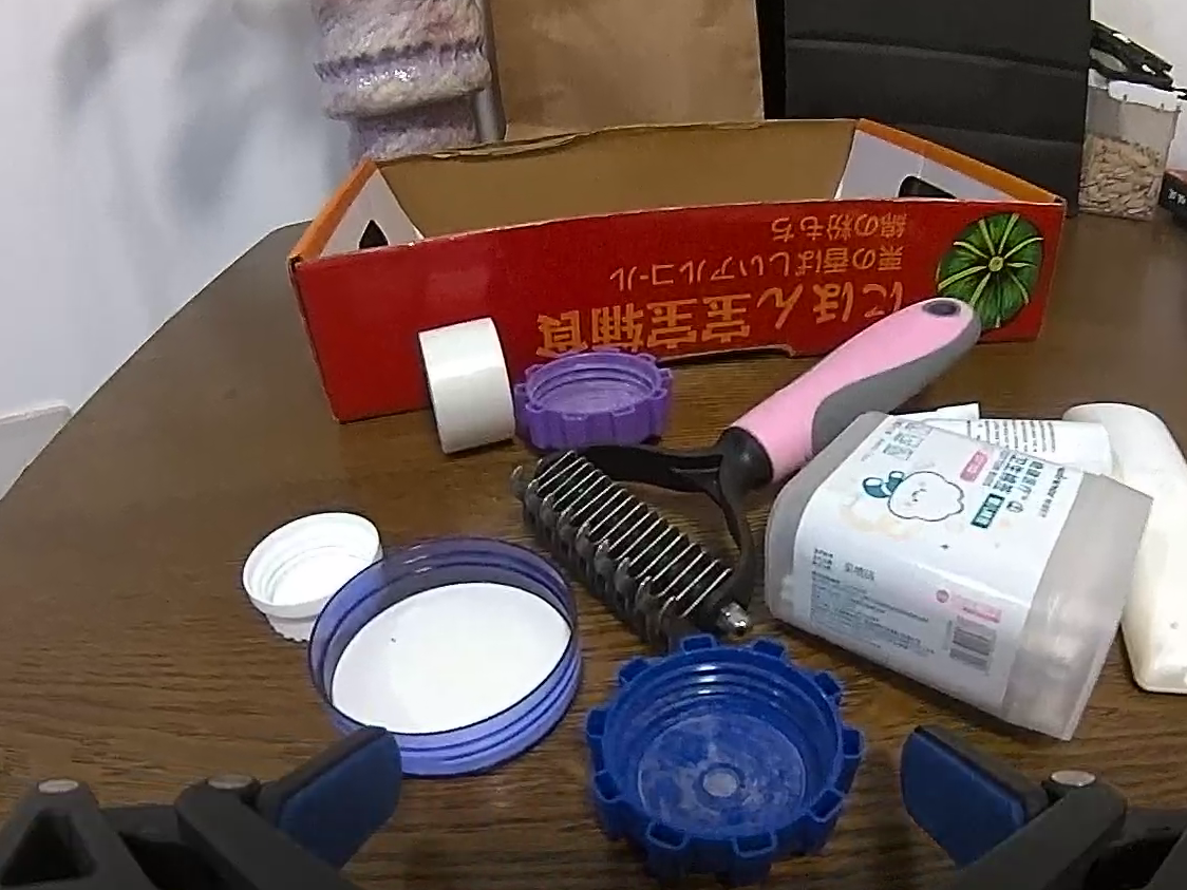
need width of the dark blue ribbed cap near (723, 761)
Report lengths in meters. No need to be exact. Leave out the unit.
0.05
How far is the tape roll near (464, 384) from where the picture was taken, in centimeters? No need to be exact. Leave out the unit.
25
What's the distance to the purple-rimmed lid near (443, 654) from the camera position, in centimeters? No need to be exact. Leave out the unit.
19
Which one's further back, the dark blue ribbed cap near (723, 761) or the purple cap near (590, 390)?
purple cap
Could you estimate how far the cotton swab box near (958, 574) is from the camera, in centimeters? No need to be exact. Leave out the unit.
15
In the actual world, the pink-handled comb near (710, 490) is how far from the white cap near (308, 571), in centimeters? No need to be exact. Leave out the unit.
11
